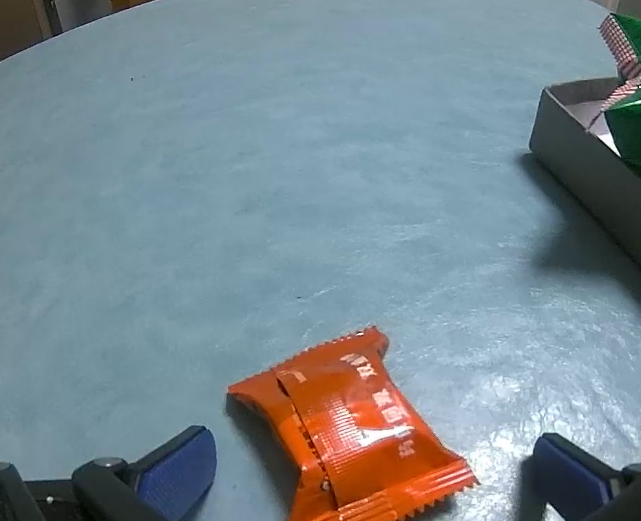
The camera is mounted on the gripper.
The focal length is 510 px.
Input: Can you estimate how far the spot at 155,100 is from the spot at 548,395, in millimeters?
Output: Estimated: 293 mm.
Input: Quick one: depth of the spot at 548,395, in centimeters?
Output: The camera is 16 cm from the spot at 548,395.
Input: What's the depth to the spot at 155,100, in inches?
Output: Maybe 13 in.
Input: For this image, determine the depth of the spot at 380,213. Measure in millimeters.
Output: Its depth is about 227 mm.
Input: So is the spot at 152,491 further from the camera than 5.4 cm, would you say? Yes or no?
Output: Yes.
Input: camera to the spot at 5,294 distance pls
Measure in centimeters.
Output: Somewhere near 21 cm.
